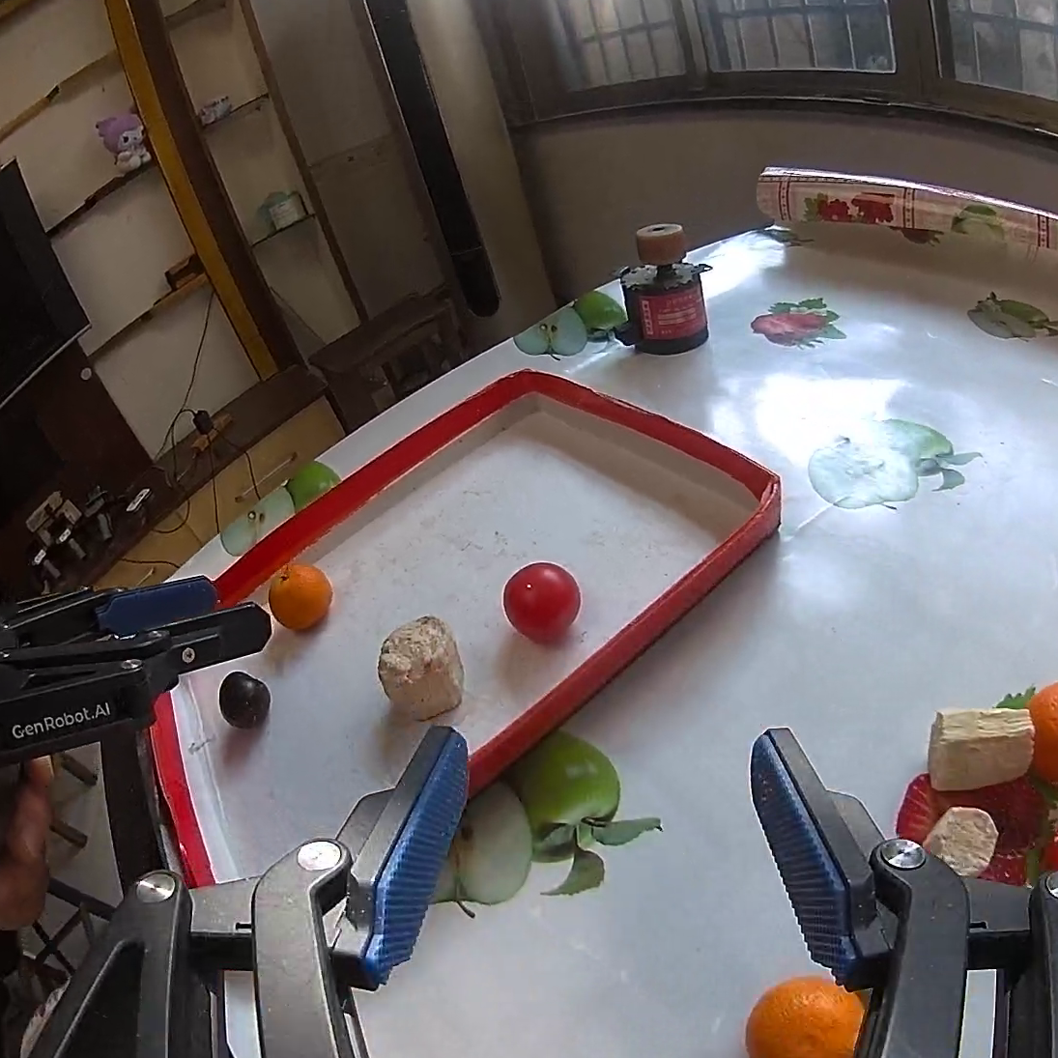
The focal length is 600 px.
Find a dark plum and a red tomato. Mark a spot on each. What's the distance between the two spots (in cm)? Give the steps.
Dark plum: at (243, 699), depth ~ 23.9 cm
Red tomato: at (540, 602), depth ~ 23.8 cm
Gap in the image plane ~ 15.1 cm
Depth gap = 23.9 - 23.8 = 0.1 cm
Distance = sqrt(gap in the image plane**2 + depth gap**2) = sqrt(15.1**2 + 0.1**2) = 15.1 cm
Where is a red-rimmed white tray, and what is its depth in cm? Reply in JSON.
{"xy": [649, 631], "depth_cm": 22.9}
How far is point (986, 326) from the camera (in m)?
0.371
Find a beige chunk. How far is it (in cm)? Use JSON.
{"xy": [422, 667], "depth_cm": 22.4}
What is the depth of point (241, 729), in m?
0.253
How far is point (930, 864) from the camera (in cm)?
7.1
